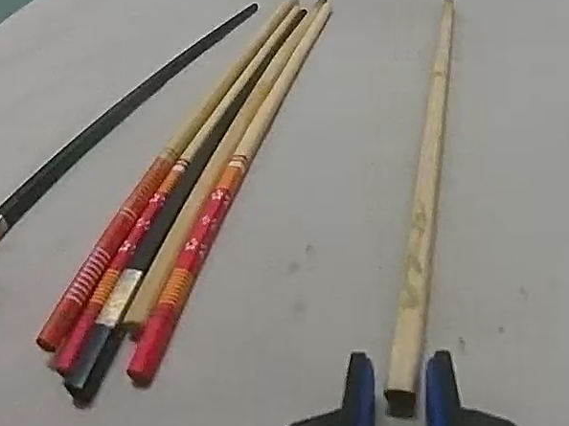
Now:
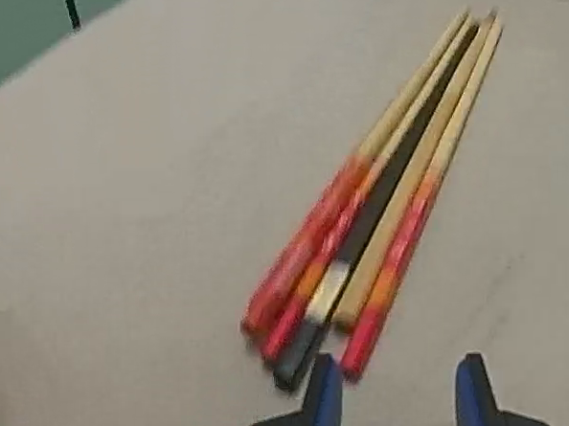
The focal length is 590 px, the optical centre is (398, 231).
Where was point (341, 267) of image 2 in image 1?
[135, 270]
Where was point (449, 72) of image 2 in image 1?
[267, 60]
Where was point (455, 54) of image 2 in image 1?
[276, 41]
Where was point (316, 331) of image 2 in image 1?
[107, 338]
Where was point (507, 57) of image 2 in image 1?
[332, 38]
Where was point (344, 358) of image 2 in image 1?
[133, 361]
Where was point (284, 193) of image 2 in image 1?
[96, 205]
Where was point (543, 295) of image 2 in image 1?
[347, 273]
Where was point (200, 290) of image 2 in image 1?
[14, 312]
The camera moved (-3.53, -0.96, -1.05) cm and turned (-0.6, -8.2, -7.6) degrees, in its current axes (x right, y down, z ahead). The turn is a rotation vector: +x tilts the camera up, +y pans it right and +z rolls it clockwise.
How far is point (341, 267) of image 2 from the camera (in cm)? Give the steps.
Match in image 1: (135, 270)
Lens distortion: too large to triangulate
Estimated depth ≈ 17.5 cm
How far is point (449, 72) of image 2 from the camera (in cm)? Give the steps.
Match in image 1: (267, 60)
Lens distortion: too large to triangulate
Estimated depth ≈ 27.3 cm
